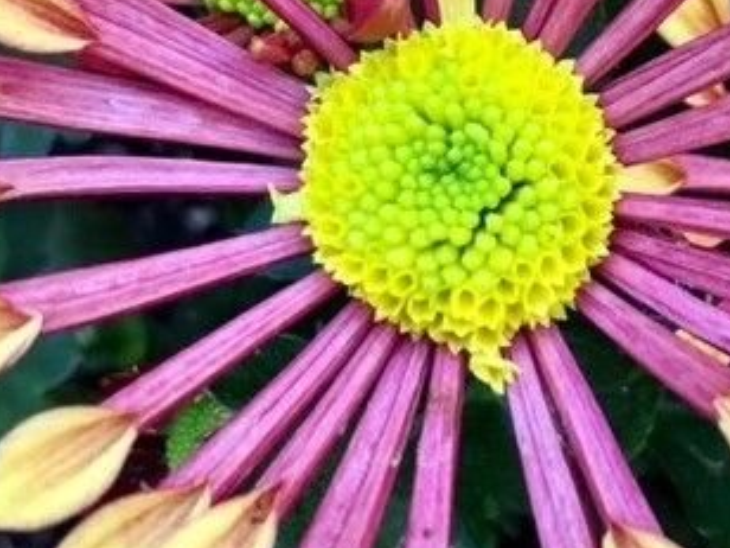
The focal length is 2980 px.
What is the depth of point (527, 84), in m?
0.18
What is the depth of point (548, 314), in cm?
17.6
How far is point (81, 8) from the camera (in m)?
0.17
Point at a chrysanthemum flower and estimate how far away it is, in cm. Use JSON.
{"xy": [404, 200], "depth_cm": 17.3}
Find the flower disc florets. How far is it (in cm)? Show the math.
Position in the image: (460, 186)
Opposite edges: (394, 43), (508, 371)
Size in pixels = sqrt((508 - 394)**2 + (371 - 43)**2) = 347 px
True size ~ 2.0 cm
Depth = focal length * true size / size in pixels = 2980 * 2.0 / 347 = 17.2 cm
